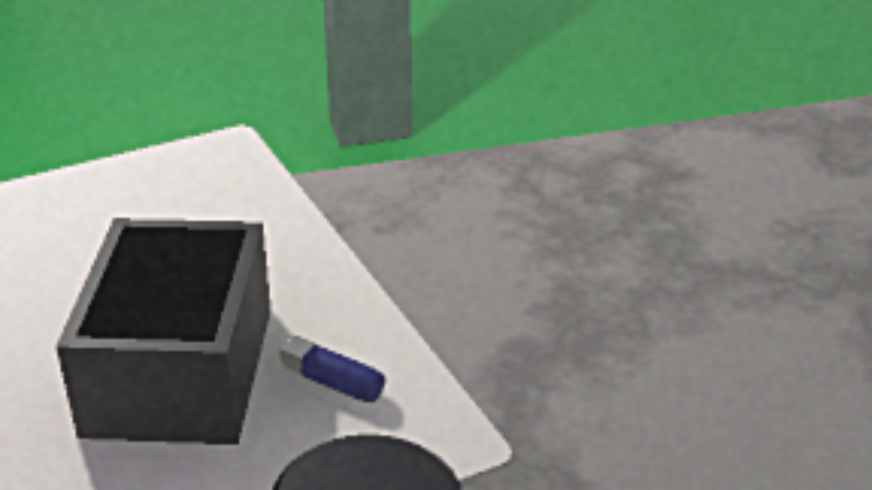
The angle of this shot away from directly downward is 56 deg.
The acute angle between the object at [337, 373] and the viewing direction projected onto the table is 59 deg.
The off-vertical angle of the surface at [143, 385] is 0 deg.
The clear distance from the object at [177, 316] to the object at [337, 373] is 13 mm.
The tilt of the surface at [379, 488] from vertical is 90 deg.
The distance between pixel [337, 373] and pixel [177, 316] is 113 mm.
